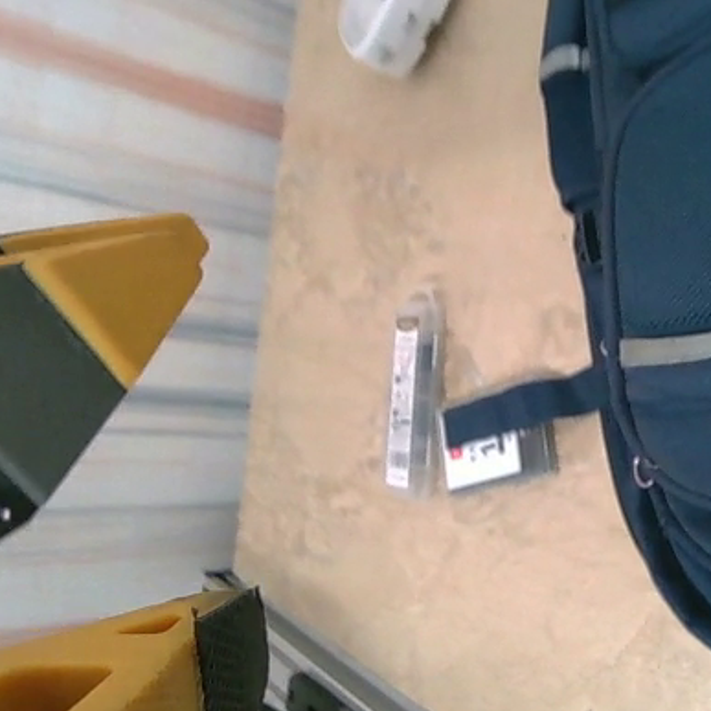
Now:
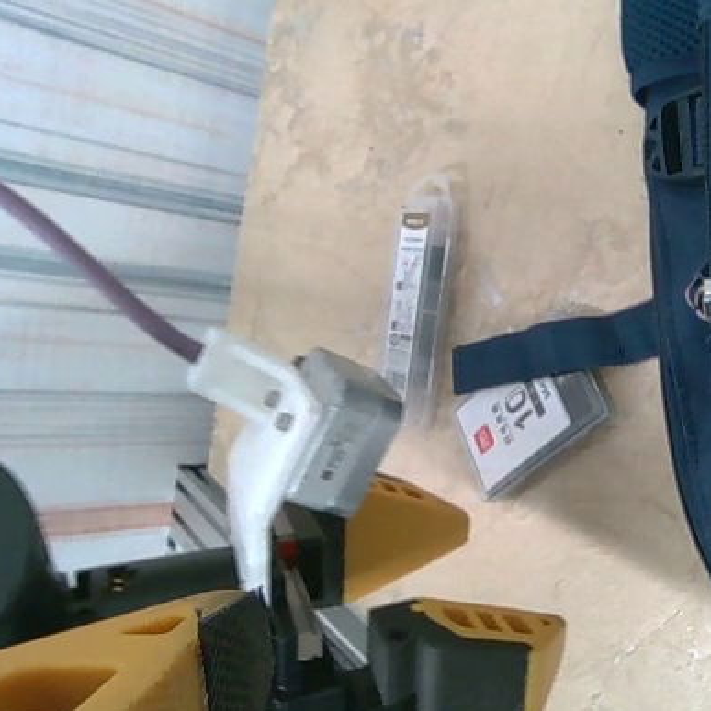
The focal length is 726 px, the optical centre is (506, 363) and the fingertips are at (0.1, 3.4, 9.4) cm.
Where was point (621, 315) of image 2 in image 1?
[577, 377]
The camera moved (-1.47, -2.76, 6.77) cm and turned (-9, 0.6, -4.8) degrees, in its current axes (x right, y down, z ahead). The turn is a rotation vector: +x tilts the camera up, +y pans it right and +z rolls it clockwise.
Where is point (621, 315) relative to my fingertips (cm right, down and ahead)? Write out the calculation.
Match in image 1: (577, 377)
Lens distortion: small
Without the rotation = (577, 377) rotated by (9, -0.6, 4.8) degrees = (573, 268)
Parallax in x = 573 - 621 = -48 px
Pixels from centre = 573 - 506 = 67 px
Depth = (focal length × move right - pixels from centre × move ahead) / parallax = (726 × (-1.47) - 67 × 6.77) / (-48) = (-1067.22 - 453.59) / (-48) = -1520.81 / (-48) = 31.7 cm
Right of the camera = (x - centre x) × depth / focal length = (621 - 506) × 31.7 / 726 = 5.0 cm
Down from the camera = (y - centre y) × depth / focal length = (315 - 363) × 31.7 / 726 = -2.1 cm
Offset = (right, down, depth) - fingertips = (5.0, -2.1, 31.7) - (0.1, 3.4, 9.4) = (4.9, -5.5, 22.3) cm
Would closing now pinch that exact spot? no
